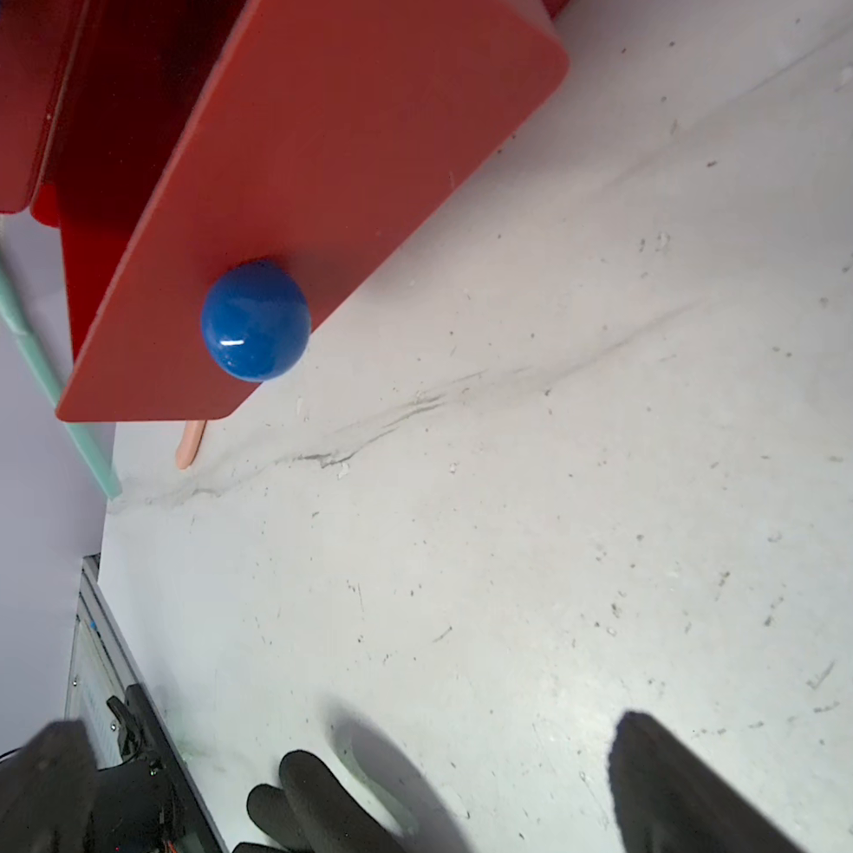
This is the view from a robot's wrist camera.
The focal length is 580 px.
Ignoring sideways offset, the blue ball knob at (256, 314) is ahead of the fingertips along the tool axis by 0.08 meters.
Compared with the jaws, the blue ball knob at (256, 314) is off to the left.
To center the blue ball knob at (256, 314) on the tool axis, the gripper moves 0.02 meters left and 0.04 meters up.
